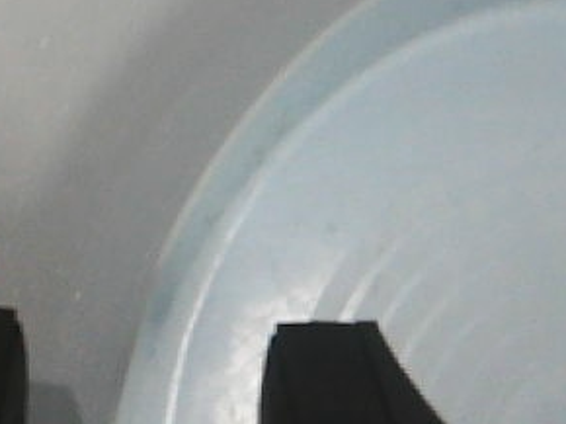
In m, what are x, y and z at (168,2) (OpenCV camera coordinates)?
(-0.018, -0.033, 0.150)

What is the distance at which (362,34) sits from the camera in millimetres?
159

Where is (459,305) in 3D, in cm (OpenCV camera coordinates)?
(3.1, 1.6, 17.4)

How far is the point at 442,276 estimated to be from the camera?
17.3 cm

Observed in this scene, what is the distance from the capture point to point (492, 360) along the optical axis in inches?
7.00

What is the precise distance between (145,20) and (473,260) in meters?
0.072

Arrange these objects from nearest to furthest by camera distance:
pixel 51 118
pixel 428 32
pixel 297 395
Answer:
pixel 297 395, pixel 51 118, pixel 428 32

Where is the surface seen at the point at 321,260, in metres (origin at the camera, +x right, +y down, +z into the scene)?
(0.006, 0.008, 0.164)

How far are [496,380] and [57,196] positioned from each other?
0.085 m

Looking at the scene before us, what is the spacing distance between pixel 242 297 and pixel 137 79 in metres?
0.040

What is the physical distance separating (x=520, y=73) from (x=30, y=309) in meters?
0.094

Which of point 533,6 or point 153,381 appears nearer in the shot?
point 153,381

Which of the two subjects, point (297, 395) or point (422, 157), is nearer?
point (297, 395)

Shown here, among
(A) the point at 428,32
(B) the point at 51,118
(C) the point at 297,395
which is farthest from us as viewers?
(A) the point at 428,32

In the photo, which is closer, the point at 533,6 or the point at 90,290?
the point at 90,290

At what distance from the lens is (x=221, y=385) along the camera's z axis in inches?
6.18

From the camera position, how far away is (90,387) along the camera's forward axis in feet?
0.490

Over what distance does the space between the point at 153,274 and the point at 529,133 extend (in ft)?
0.239

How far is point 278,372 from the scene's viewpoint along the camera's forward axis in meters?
0.109

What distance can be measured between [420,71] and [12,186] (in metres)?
0.072

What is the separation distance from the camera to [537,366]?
18.1cm

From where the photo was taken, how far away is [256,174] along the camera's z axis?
158mm

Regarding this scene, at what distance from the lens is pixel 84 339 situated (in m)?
0.149
